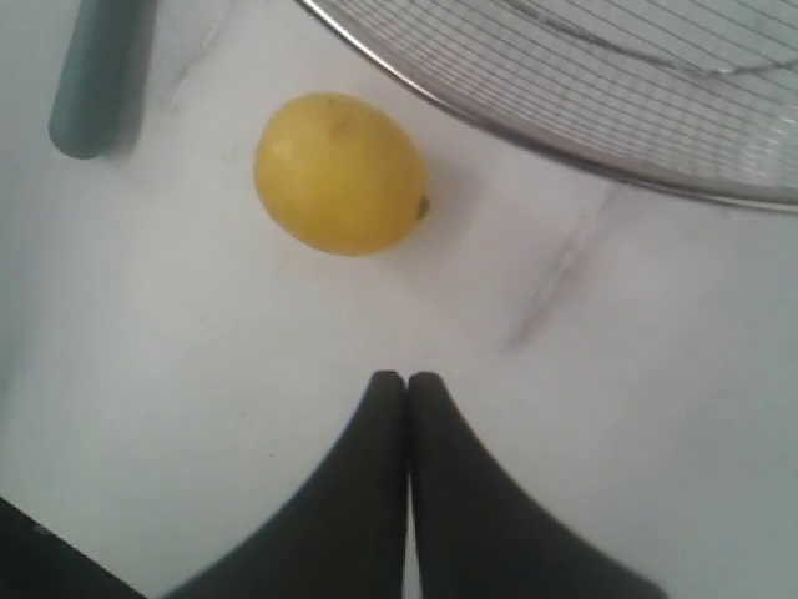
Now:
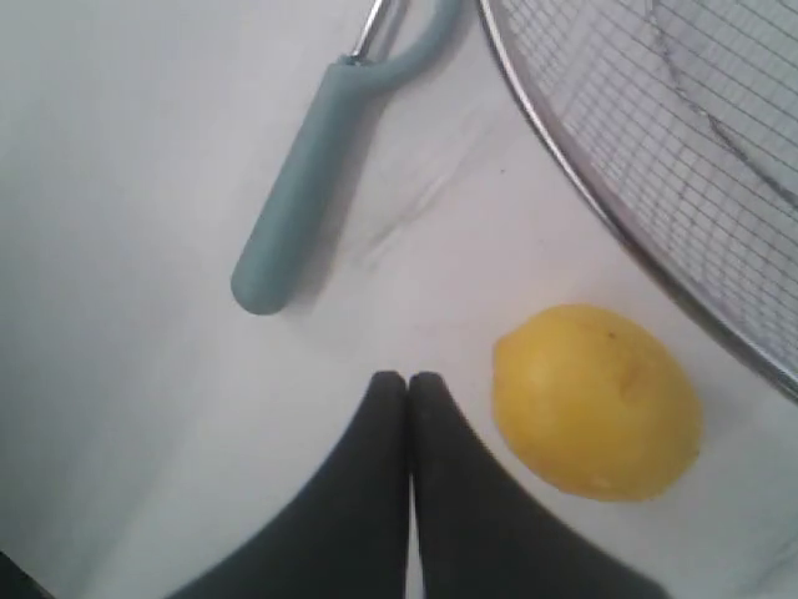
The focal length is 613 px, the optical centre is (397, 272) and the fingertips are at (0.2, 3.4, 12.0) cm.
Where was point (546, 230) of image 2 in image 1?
[307, 50]
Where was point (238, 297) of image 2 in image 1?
[57, 144]
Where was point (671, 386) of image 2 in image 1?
[383, 136]
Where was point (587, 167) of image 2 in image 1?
out of view
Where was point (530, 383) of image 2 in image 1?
[275, 154]
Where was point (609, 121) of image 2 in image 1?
out of view
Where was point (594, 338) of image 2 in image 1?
[318, 107]
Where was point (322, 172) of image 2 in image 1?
[114, 20]
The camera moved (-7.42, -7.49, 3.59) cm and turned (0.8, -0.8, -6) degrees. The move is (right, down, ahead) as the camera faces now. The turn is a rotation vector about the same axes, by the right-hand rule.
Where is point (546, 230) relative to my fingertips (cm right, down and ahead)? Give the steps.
In image 1: (307, 50)
Lens distortion: small
Corrected for the turn = (307, 50) rotated by (-0.8, 0.8, 6) degrees = (339, 52)
Disparity in x = 339 - 546 = -207 px
Pixels from centre = 339 - 397 = -58 px
Depth = (focal length · move right - pixels from centre · move ahead) / disparity = (613 · (-7.42) - (-58) · 3.59) / (-207) = (-4548.46 - (-208.22)) / (-207) = -4340.24 / (-207) = 21.0 cm
Right of the camera = (x - centre x) · depth / focal length = (546 - 397) · 21.0 / 613 = 5.1 cm
Down from the camera = (y - centre y) · depth / focal length = (230 - 272) · 21.0 / 613 = -1.4 cm
From the fingertips = (right, down, depth) - fingertips = (5.1, -1.4, 21.0) - (0.2, 3.4, 12.0) = (4.9, -4.8, 9.0) cm
If I closed now, would that point be between the fingertips? no
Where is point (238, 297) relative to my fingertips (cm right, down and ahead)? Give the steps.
In image 1: (57, 144)
Lens distortion: small
Corrected for the turn = (57, 144) rotated by (-0.8, 0.8, 6) degrees = (84, 120)
Disparity in y = 120 - 297 = -177 px
Pixels from centre = 120 - 272 = -152 px
Depth = (focal length · move down - pixels from centre · move ahead) / disparity = (613 · (-7.49) - (-152) · 3.59) / (-177) = (-4591.37 - (-545.68)) / (-177) = -4045.69 / (-177) = 22.9 cm
Right of the camera = (x - centre x) · depth / focal length = (238 - 397) · 22.9 / 613 = -5.9 cm
Down from the camera = (y - centre y) · depth / focal length = (297 - 272) · 22.9 / 613 = 0.9 cm
From the fingertips = (right, down, depth) - fingertips = (-5.9, 0.9, 22.9) - (0.2, 3.4, 12.0) = (-6.1, -2.5, 10.9) cm
If I closed now, would that point be between the fingertips? no
